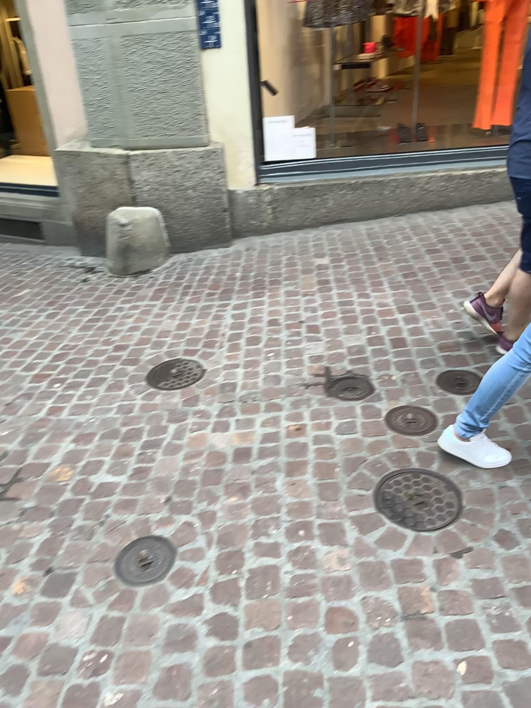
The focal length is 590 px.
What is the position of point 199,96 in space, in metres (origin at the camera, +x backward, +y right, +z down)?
(-3.99, -0.44, -1.69)

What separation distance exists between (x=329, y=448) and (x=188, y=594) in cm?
80

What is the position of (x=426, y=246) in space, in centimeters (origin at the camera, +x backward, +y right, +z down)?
(-396, 109, -67)

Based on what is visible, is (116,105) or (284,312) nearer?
(284,312)

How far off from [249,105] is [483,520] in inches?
129

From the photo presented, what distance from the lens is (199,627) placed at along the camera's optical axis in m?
1.70

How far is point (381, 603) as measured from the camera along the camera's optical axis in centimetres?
169

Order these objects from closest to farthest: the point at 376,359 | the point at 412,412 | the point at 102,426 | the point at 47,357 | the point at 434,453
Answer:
the point at 434,453, the point at 412,412, the point at 102,426, the point at 376,359, the point at 47,357

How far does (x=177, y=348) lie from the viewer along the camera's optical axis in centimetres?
319

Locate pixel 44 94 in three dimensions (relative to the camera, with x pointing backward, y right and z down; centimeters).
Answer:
(-440, -164, -188)

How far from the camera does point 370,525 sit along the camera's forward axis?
6.42 feet

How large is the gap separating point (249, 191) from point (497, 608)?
3385mm

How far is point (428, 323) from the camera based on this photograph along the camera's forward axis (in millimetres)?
3086

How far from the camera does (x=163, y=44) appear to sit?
12.4ft

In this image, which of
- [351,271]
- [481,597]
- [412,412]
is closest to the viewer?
[481,597]

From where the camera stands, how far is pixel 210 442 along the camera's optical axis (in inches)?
96.8

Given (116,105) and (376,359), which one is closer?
(376,359)

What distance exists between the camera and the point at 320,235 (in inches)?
172

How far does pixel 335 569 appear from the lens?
71.5 inches

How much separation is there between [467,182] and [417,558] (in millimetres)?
3347

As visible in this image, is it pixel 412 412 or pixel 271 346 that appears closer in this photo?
pixel 412 412

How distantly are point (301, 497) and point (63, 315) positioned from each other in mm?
2287

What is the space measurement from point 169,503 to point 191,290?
6.21 ft
